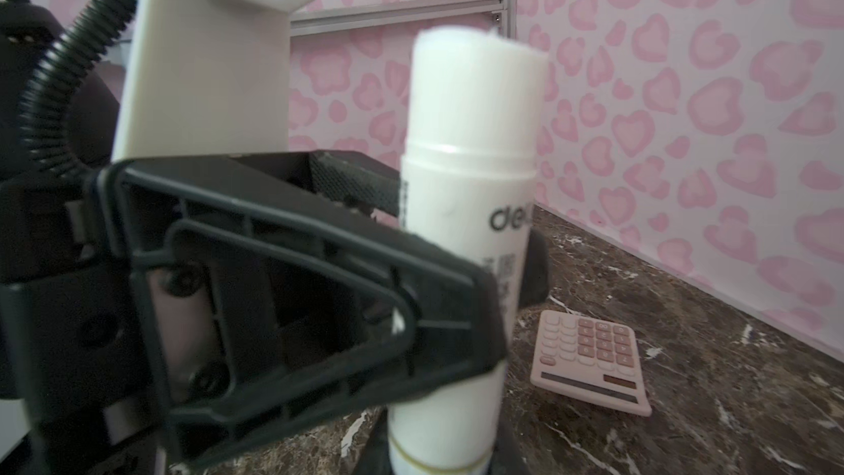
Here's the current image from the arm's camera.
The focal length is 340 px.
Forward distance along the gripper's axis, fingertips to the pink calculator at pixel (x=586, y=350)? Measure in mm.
240 millimeters
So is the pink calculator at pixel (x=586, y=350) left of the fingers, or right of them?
right
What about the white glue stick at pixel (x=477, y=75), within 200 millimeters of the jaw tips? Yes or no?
yes
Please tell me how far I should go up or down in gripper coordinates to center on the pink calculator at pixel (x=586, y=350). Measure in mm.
252 millimeters down
